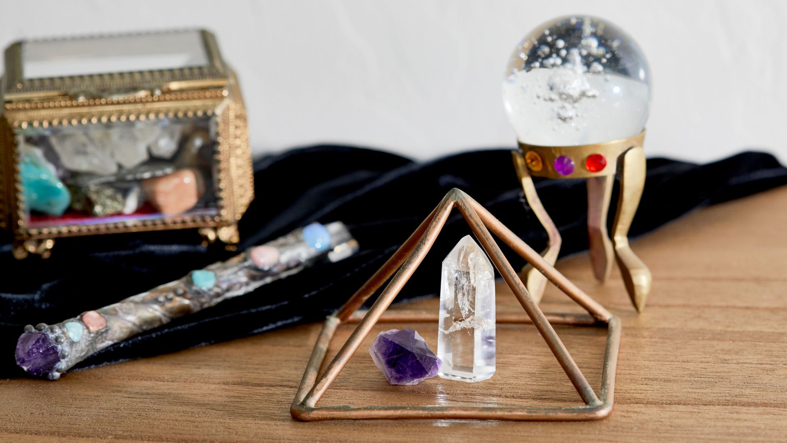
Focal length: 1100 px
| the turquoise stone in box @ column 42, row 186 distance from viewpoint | 65.9 cm |
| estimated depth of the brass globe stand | 61.8 cm |
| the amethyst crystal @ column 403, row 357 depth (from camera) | 52.0 cm |
